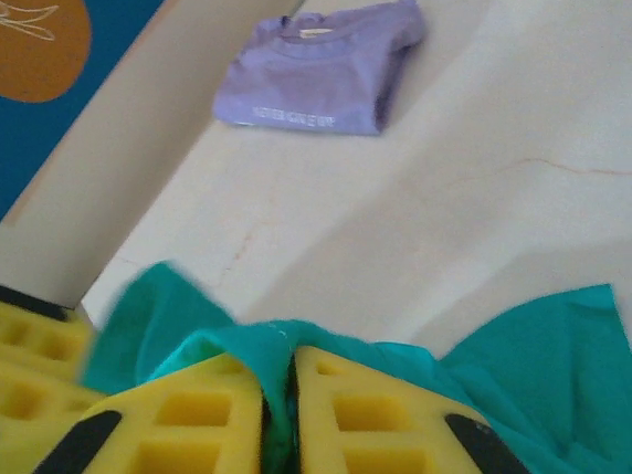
The left/right displacement of the lavender t-shirt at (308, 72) relative to the tool tip is 0.031 m right.
